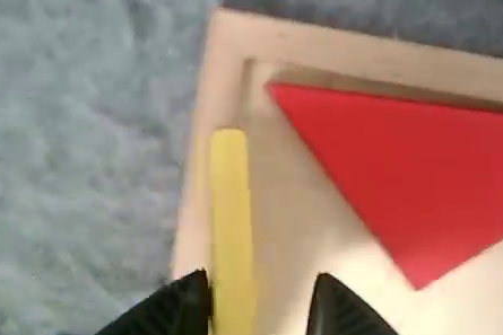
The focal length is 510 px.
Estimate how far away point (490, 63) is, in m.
0.113
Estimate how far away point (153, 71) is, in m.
0.131
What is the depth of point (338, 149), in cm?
12.4
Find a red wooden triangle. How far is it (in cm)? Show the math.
Pixel: (441, 179)
Edges: (415, 287), (438, 105)
Apparent size = √((438 − 415)² + (287 − 105)²) = 183 px
Real size ≈ 4.7 cm
Distance = focal length × real size / apparent size = 510 × 4.7 / 183 = 13.1 cm
